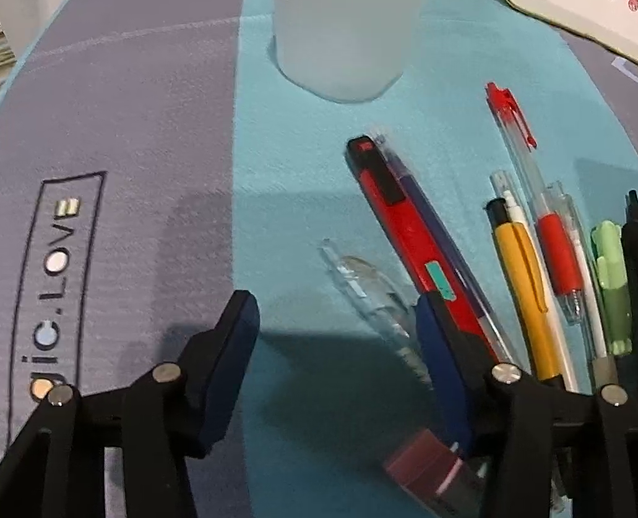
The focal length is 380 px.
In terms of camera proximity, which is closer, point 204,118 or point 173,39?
point 204,118

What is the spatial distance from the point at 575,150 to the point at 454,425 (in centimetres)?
18.2

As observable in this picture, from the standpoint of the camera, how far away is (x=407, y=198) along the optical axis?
0.487 feet

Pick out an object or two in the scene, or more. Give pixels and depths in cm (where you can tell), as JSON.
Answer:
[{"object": "pink eraser", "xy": [432, 471], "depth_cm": 10.4}, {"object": "clear pen", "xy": [373, 301]}, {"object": "table", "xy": [144, 122], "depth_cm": 16.7}, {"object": "red utility knife", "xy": [407, 237], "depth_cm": 14.2}]

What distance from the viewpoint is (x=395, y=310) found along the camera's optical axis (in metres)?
0.137

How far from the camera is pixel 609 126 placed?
0.187 metres

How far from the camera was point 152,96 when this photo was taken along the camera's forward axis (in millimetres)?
175

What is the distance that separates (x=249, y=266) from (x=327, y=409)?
0.060 m

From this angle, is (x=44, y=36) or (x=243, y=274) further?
(x=44, y=36)

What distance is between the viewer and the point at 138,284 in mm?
136

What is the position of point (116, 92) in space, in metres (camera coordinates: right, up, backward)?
(-0.116, 0.088, -0.175)

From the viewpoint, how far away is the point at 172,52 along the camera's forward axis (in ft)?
0.622

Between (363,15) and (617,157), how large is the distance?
0.587ft

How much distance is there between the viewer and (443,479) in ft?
0.339

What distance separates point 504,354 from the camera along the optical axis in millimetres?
129

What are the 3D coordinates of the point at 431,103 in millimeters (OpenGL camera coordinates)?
(59, 81, -182)

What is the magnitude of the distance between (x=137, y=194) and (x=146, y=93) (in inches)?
2.60

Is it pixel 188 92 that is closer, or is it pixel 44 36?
pixel 188 92
